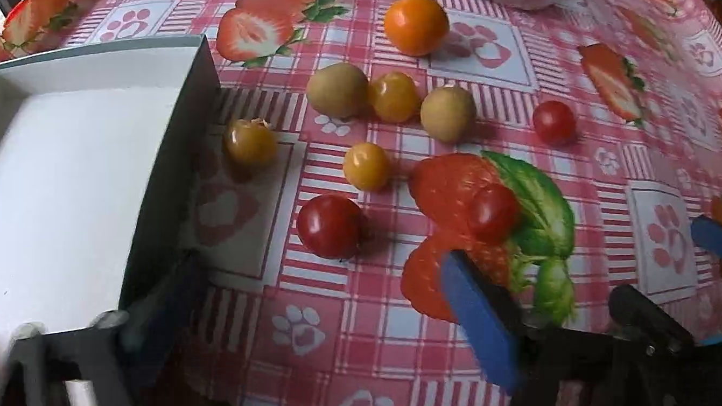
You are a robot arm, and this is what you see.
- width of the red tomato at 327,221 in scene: 2 cm
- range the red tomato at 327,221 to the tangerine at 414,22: 11 cm
